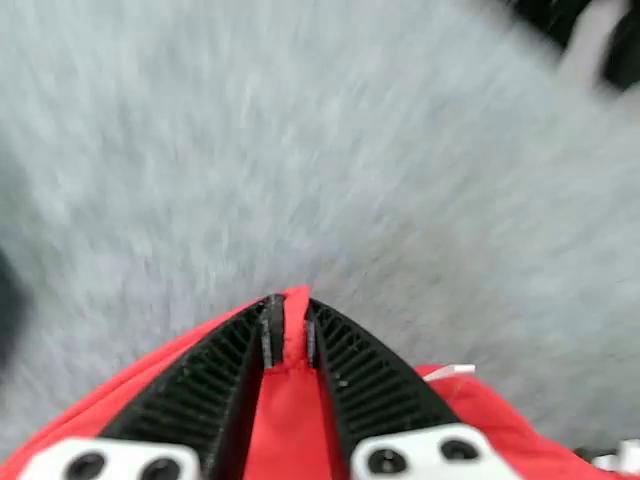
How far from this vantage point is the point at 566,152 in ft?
1.023

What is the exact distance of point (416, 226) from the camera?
11.13 inches

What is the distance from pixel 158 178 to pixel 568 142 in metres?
0.270

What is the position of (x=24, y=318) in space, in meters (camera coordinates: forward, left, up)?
(0.234, 0.146, -0.043)

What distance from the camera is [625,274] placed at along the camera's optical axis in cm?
31.2

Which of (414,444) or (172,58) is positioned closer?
(414,444)

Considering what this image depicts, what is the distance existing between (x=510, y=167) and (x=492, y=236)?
4.8 centimetres

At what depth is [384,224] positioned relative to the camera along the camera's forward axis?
0.279 meters

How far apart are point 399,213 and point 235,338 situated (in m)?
0.187

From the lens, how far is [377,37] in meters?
0.289

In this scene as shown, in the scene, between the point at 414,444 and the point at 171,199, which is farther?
the point at 171,199

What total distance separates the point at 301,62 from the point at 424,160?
98 millimetres

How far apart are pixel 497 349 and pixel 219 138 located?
21.3 centimetres

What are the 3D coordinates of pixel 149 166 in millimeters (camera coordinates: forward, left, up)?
(254, 88, 38)

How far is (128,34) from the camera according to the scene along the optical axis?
25.9 centimetres

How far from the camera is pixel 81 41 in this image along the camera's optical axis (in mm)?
254

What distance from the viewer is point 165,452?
7.2cm

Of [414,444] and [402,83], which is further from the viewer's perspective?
[402,83]

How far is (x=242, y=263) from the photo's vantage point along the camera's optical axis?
0.259m

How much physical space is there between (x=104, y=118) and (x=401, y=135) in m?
0.175

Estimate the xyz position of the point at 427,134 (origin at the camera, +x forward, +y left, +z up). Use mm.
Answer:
(291, -76, 64)
